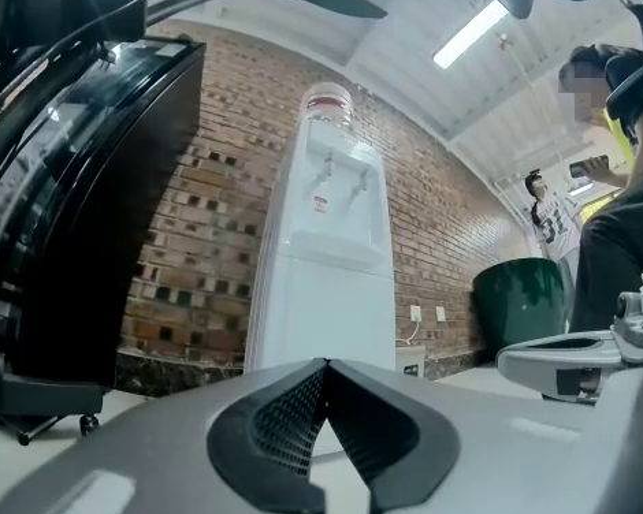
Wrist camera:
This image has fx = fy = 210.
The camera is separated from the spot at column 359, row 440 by 74 mm.
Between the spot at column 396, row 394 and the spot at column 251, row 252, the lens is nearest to the spot at column 396, row 394.
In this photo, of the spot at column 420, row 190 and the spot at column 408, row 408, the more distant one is the spot at column 420, row 190.
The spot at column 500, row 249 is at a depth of 2148 mm.
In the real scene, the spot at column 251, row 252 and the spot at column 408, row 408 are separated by 746 mm, point to point.
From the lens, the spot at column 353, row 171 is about 585 mm away.
